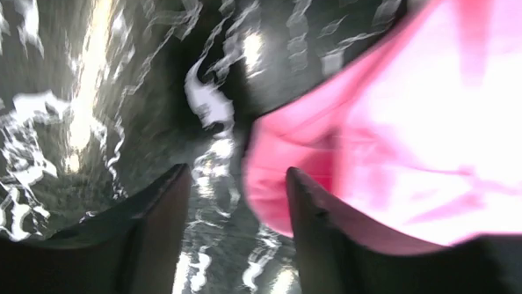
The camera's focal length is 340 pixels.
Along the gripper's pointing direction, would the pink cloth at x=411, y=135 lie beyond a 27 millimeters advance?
yes
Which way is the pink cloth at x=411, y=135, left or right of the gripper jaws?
From what I can see, right.
